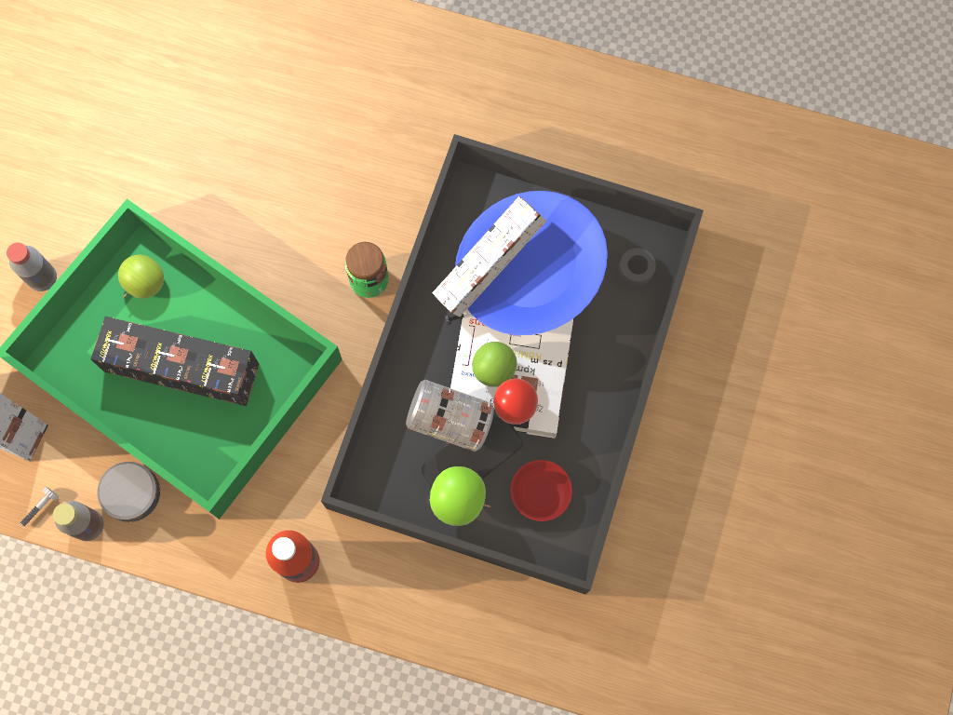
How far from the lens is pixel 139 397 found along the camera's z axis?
1.848 m

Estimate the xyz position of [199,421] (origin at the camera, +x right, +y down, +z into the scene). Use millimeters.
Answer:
(-416, 96, 1840)

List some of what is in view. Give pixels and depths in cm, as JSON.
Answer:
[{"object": "plate", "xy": [542, 267], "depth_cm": 184.4}]

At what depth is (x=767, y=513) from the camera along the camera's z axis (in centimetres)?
181.6

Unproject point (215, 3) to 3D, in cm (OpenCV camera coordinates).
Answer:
(-43.3, -58.8, 203.3)

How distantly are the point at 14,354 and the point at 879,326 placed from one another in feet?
4.310

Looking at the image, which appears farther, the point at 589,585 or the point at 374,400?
the point at 374,400

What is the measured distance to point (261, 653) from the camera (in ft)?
8.556

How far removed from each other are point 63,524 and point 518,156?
0.854m

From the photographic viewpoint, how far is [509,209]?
70.92 inches

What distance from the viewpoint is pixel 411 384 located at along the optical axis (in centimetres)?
185.9

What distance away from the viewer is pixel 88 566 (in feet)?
8.700

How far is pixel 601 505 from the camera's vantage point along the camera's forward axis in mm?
1813

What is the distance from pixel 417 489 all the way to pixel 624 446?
313mm

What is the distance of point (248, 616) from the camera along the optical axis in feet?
8.621

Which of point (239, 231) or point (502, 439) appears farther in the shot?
point (239, 231)

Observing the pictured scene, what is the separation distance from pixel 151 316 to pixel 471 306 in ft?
1.621
